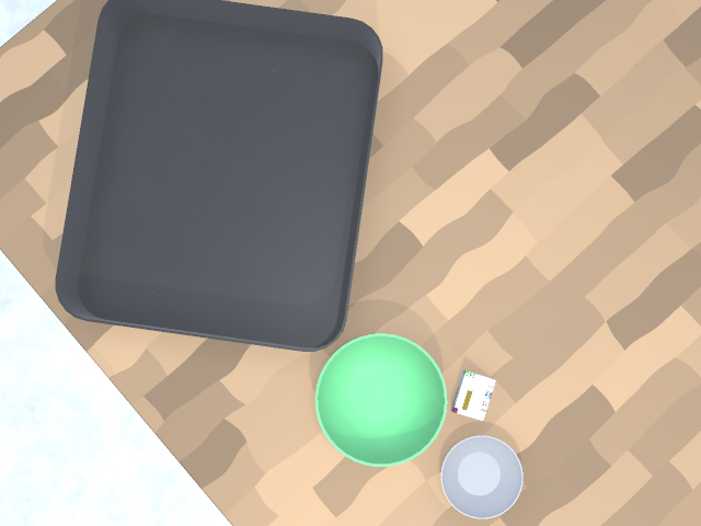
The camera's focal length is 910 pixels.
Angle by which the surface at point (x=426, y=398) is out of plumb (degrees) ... 40 degrees
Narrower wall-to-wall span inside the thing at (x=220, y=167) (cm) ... 33 cm
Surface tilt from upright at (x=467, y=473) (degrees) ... 90 degrees
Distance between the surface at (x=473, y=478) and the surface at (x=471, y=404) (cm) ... 9 cm
